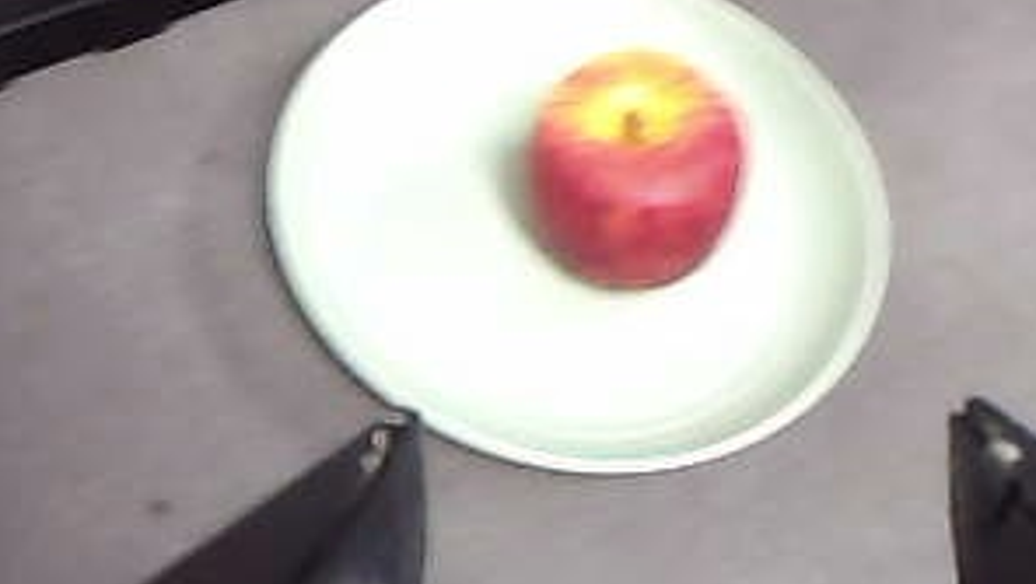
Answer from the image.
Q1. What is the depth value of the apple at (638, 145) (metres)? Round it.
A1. The depth is 0.49 metres.

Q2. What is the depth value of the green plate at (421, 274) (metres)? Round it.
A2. The depth is 0.51 metres.

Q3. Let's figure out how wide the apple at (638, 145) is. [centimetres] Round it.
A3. roughly 7 centimetres

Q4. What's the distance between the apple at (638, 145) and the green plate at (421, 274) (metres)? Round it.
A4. Approximately 0.08 metres.

